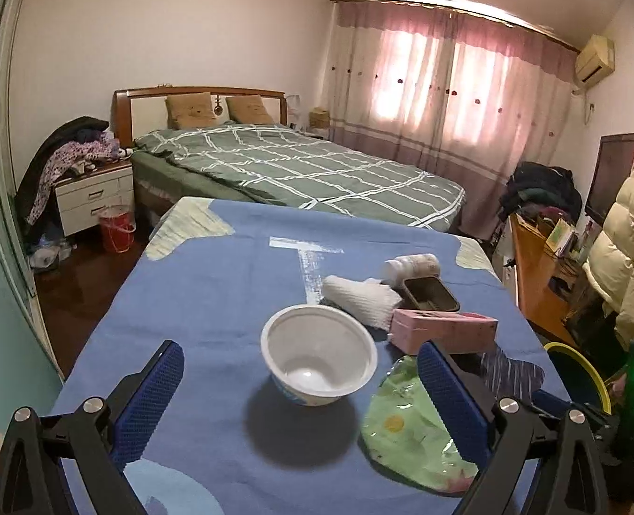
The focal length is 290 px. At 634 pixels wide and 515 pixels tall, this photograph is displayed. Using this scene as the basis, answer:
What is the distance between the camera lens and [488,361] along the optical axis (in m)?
0.305

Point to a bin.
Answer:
(581, 365)

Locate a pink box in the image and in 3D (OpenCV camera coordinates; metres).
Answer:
(445, 329), at (0.135, 0.074, 0.276)

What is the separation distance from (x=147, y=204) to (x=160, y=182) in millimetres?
266

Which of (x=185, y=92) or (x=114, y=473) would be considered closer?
(x=114, y=473)

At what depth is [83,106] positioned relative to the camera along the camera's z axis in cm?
139.7

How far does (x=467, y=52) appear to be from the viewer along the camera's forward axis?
2247mm

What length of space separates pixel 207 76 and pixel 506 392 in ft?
9.622

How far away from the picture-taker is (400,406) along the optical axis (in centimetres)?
22.7

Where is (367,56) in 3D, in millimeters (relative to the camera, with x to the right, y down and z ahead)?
(668, -2483, 2901)

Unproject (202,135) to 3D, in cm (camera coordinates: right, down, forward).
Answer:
(-84.9, -93.6, 193.3)

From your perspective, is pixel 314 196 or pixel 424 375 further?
pixel 314 196

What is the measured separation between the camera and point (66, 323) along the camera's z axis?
1.033 m

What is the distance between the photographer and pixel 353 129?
3367mm

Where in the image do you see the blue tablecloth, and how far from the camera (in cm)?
[205,313], 30.3 cm

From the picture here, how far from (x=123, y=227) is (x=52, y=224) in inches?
21.93

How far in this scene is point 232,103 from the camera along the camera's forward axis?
7.945 ft

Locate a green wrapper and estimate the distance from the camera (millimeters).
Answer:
(412, 434), 209 millimeters

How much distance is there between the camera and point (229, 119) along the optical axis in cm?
247.1

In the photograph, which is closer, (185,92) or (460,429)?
(460,429)

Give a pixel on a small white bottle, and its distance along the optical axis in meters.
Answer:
(412, 265), 0.391 meters

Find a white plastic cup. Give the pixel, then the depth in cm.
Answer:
[318, 355], 27.1 cm

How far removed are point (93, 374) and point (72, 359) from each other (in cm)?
118.9
